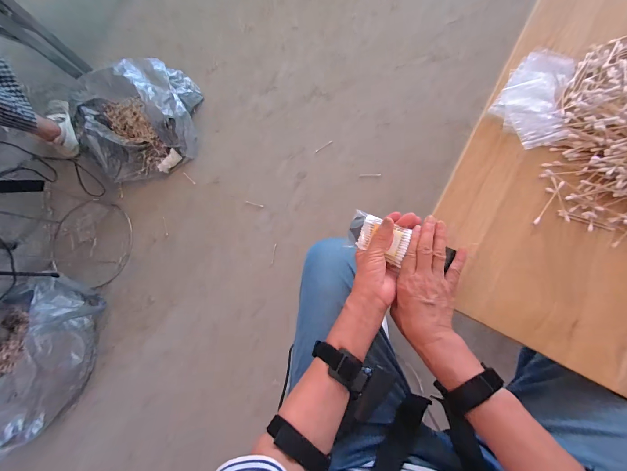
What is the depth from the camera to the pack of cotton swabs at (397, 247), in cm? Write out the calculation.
Opposite edges: (349, 227), (407, 249)
True span across the view ≈ 9.6 cm
Apparent span = sqrt((407 - 349)^2 + (249 - 227)^2) = 62 px
Focal length ≈ 270 px
Depth = focal length * true span / apparent span = 270 * 9.6 / 62 = 41.8 cm
